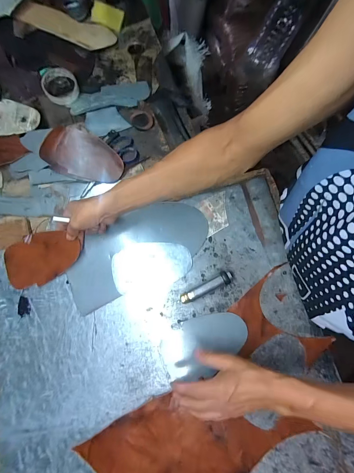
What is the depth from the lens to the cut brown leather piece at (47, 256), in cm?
48.1
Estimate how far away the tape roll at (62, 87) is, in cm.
60.5
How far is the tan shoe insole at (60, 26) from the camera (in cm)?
63.3
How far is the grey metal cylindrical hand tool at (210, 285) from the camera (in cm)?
45.8
